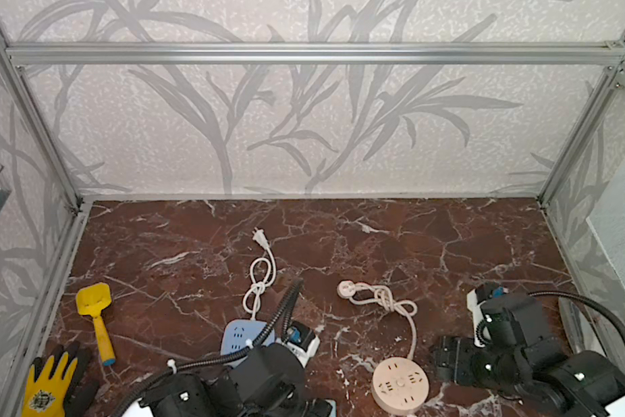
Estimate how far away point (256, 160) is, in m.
1.202
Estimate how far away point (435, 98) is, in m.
1.077
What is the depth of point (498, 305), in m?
0.601
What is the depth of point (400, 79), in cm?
104.2
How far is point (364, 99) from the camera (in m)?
1.080
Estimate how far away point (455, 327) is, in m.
1.014
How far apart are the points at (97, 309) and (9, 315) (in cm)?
18.1
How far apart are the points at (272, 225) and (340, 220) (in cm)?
16.5
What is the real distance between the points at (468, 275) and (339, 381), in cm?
38.9
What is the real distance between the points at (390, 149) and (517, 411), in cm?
62.4
